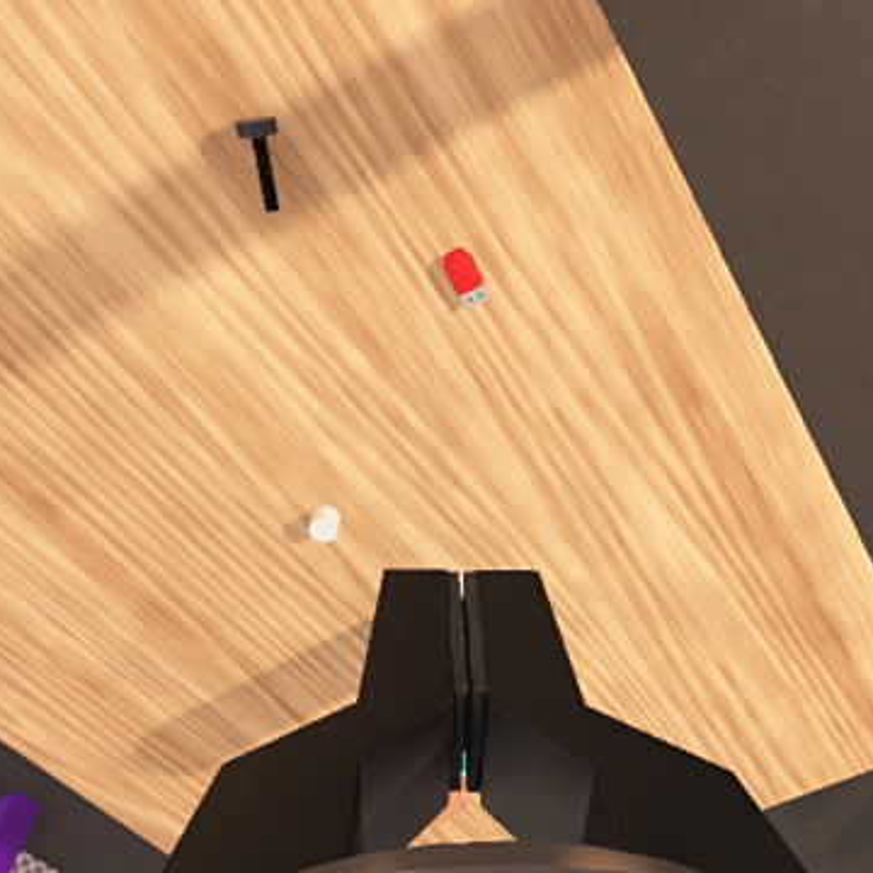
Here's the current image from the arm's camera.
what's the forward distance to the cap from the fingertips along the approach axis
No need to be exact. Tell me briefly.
Looks like 12 in.

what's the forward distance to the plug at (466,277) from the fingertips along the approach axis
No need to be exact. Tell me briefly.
Looks like 12 in.

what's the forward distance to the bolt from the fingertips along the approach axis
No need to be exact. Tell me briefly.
Looks like 11 in.

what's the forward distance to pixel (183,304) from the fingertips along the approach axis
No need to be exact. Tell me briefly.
Looks like 12 in.

